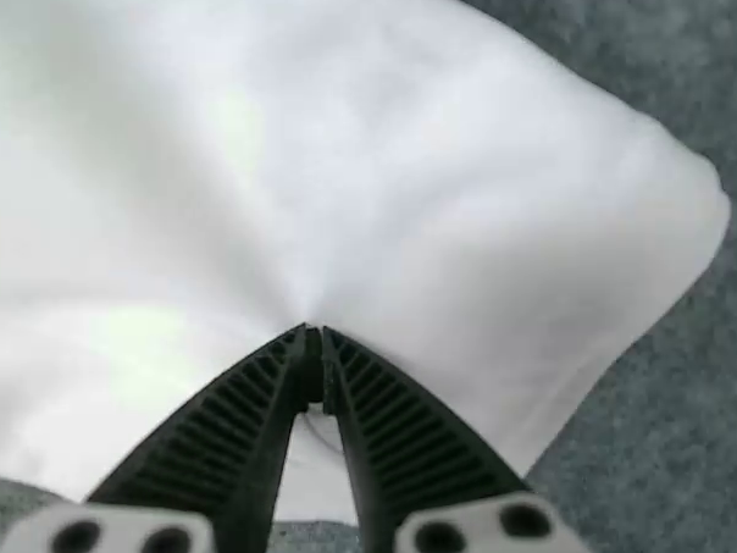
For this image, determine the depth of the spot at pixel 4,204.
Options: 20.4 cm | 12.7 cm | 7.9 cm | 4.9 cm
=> 12.7 cm
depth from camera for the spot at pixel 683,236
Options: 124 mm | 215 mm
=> 124 mm
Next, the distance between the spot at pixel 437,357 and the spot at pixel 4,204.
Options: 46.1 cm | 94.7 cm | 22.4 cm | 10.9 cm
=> 10.9 cm
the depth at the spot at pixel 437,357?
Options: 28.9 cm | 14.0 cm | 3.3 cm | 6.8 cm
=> 14.0 cm
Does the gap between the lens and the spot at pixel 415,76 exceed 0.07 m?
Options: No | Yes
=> Yes
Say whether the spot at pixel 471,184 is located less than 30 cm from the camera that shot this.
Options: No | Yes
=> Yes
